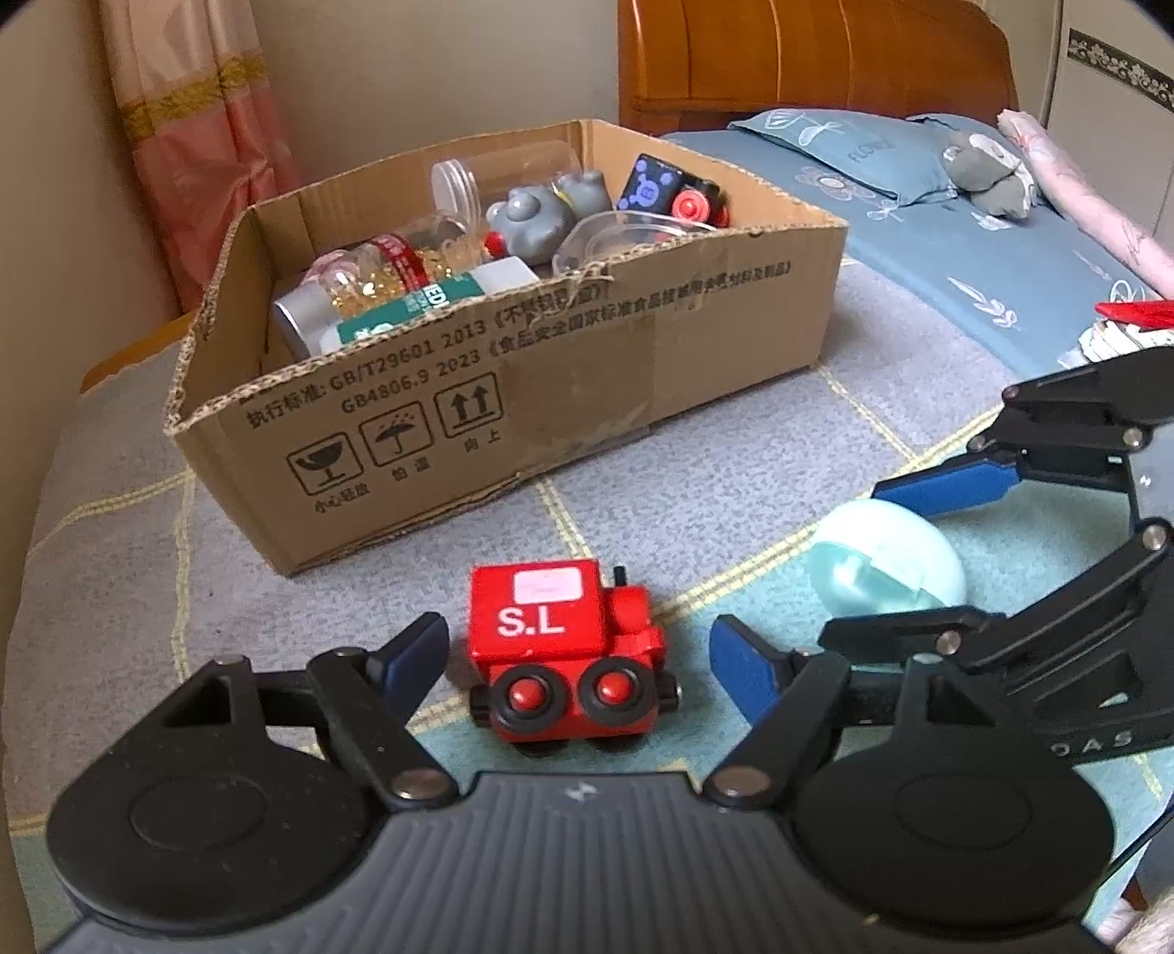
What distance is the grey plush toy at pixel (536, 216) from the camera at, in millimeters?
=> about 244 mm
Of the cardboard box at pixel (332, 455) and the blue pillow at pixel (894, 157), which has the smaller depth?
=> the cardboard box
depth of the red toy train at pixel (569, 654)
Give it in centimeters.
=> about 13.3 cm
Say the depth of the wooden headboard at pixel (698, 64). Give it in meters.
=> about 0.840 m
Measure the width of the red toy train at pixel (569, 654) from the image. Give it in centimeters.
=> about 4.9 cm
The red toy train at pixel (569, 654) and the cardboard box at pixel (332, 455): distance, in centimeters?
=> about 9.0 cm
